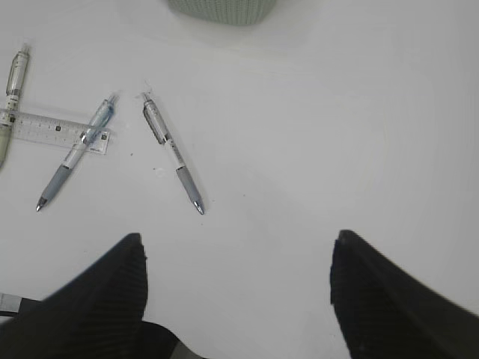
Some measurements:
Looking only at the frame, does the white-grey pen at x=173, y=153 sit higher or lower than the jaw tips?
Higher
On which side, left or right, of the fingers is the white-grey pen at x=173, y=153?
Left
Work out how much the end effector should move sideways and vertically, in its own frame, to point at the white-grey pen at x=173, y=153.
0.065 m to the left, then 0.080 m down
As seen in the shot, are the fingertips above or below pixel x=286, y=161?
Below
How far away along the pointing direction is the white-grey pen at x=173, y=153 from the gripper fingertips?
0.270 m
